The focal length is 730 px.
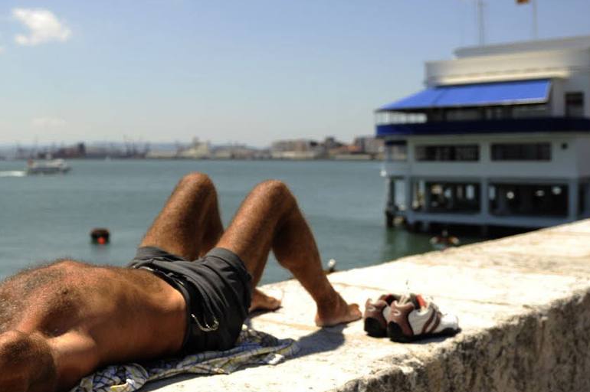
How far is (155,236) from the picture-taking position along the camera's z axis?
3281mm

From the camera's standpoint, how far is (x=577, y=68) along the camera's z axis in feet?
122

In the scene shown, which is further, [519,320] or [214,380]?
[519,320]

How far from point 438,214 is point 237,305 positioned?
37.7 meters

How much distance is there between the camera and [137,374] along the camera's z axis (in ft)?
8.05

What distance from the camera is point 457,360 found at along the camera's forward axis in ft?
9.27

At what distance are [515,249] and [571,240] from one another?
2.40ft

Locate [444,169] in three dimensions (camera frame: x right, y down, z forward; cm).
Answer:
(781, -139, 3898)

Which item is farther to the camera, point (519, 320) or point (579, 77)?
point (579, 77)

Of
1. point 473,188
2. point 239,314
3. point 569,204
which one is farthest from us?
point 473,188

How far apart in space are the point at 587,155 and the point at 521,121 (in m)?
4.20

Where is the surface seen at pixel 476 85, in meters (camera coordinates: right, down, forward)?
(9.56, -5.84, 39.13)

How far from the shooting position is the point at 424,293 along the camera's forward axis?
400 cm

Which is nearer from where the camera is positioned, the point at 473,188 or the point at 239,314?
the point at 239,314

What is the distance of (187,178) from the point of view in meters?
3.54

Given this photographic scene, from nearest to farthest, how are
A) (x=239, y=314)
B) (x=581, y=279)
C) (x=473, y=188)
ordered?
(x=239, y=314) < (x=581, y=279) < (x=473, y=188)

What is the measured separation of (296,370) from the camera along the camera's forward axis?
8.60ft

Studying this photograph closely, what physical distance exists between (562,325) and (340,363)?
54.5 inches

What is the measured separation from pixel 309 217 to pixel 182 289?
49766mm

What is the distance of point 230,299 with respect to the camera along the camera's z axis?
2914 millimetres

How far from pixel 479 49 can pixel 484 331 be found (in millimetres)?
42007

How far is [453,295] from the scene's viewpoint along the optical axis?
3.85m

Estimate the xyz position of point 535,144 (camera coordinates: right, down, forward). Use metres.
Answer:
(12.15, -2.61, 37.73)
